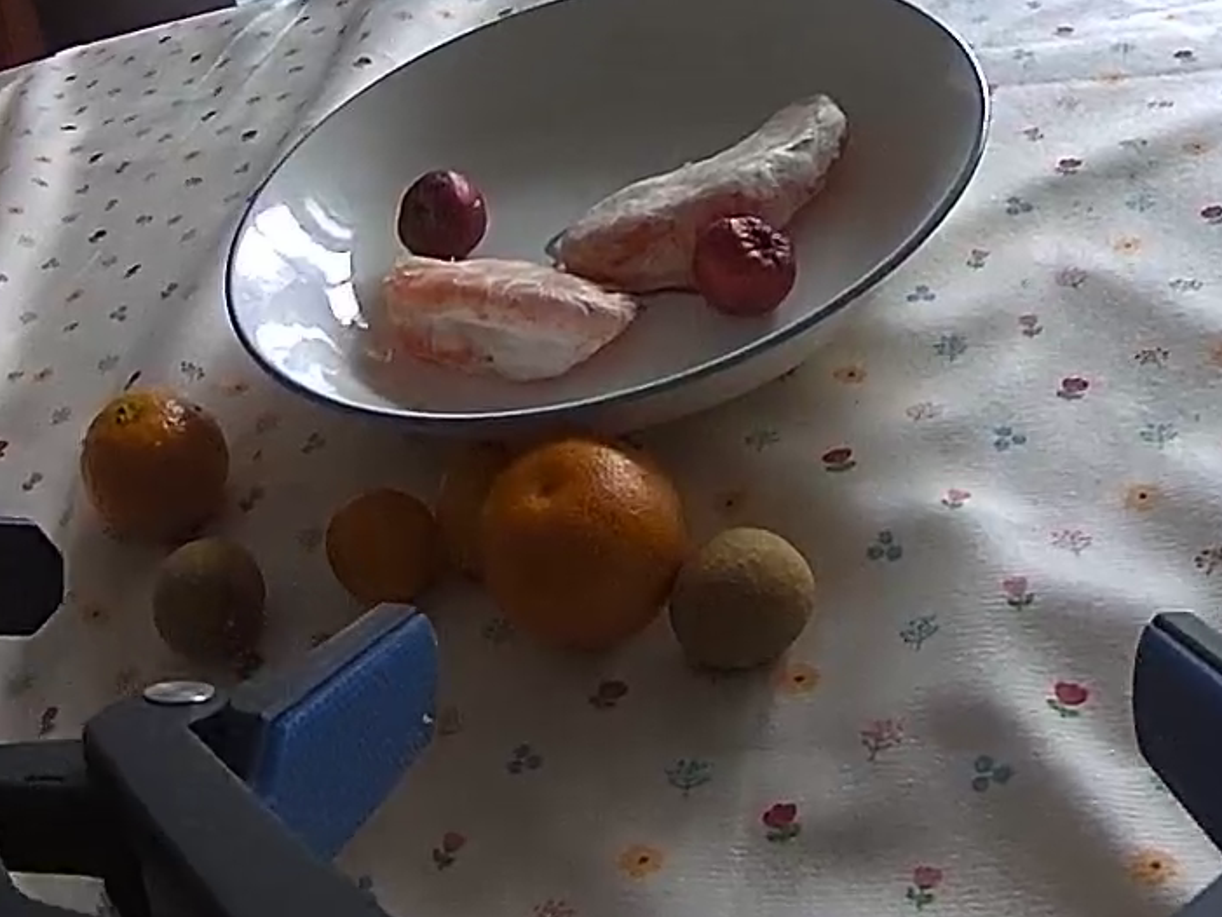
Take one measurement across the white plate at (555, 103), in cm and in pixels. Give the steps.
Real span ≈ 20.0 cm
Edges: (233, 313), (985, 108)
Apparent span = √((985 − 233)² + (313 − 108)²) = 779 px
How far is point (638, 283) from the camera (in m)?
0.335
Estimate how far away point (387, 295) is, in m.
0.331
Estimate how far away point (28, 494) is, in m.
0.331
